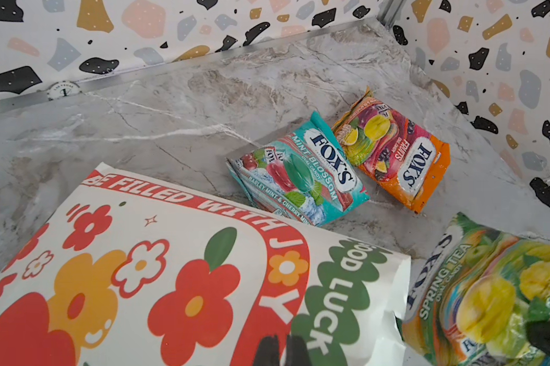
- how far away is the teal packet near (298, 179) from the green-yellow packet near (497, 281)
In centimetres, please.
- 22.6 cm
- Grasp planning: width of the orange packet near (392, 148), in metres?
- 0.162 m
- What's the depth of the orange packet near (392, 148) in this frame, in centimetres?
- 49.5 cm
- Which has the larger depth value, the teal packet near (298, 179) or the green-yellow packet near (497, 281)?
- the teal packet
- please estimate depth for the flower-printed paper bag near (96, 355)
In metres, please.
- 0.158 m
